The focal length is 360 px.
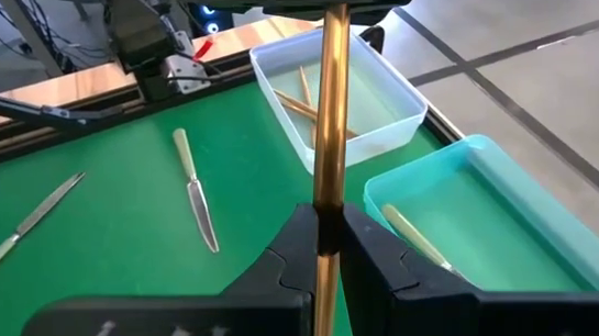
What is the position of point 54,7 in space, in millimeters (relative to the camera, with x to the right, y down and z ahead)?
(-1588, -1043, 2293)

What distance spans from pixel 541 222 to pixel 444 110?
4.993 feet

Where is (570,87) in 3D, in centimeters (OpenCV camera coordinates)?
(147.0, -43.7, 190.1)

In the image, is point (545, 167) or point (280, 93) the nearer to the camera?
point (280, 93)

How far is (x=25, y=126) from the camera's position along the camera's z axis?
583 mm

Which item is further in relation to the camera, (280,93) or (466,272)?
(280,93)

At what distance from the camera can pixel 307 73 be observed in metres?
0.657

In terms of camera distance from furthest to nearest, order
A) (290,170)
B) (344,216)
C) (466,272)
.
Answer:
(290,170), (466,272), (344,216)

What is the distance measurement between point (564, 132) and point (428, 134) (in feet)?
5.197

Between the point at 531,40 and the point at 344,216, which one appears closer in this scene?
the point at 344,216

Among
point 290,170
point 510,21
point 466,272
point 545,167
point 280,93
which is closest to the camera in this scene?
point 466,272

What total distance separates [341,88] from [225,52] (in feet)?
2.079

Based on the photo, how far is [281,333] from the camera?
0.034 meters

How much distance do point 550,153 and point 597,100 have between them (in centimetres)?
53.4

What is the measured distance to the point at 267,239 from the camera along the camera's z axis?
0.452m

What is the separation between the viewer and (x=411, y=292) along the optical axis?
59mm

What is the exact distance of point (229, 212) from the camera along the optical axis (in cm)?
47.8

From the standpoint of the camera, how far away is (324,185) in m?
0.102

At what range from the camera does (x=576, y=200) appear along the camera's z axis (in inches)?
57.21

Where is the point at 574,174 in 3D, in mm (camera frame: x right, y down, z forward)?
(1199, 27, 1537)

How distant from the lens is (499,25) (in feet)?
7.665

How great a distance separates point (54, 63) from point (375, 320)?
193.2cm

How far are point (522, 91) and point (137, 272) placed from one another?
6.860 feet
